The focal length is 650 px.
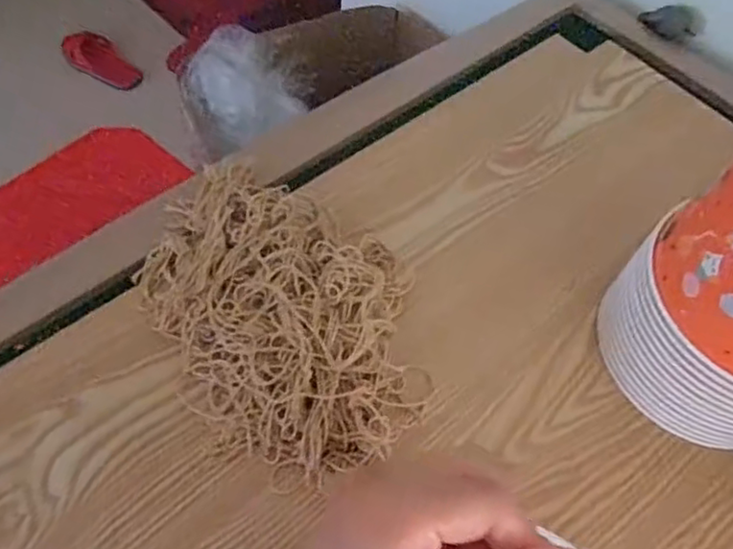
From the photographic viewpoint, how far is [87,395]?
1.514 feet

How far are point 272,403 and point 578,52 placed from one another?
0.49m

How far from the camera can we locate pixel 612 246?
0.56m

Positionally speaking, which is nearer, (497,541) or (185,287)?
(497,541)

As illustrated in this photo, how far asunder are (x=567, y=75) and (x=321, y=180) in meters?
0.30

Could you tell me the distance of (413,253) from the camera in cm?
54.0

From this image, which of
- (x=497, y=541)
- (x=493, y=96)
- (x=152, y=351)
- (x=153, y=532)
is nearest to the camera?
(x=497, y=541)

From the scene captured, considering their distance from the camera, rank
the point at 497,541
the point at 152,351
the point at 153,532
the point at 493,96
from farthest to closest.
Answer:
the point at 493,96 → the point at 152,351 → the point at 153,532 → the point at 497,541

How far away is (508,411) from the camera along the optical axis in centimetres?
48.6

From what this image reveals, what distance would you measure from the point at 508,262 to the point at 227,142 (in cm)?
51.4

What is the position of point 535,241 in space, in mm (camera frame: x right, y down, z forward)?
(148, -29, 565)

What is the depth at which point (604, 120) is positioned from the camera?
2.120ft

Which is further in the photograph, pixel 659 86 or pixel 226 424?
pixel 659 86

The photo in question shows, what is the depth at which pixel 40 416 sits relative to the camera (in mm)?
451

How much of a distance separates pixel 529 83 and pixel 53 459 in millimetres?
540

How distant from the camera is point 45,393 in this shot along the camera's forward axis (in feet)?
1.50

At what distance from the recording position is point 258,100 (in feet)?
3.13

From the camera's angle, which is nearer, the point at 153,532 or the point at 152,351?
the point at 153,532

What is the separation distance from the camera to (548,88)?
0.66m

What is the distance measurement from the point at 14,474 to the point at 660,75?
69.1cm

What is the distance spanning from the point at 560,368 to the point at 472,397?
0.08 metres

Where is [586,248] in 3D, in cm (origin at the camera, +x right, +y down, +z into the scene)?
(19.0, -2.3, 55.7)

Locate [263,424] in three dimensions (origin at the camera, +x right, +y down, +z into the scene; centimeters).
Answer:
(-7.0, 10.2, 43.9)
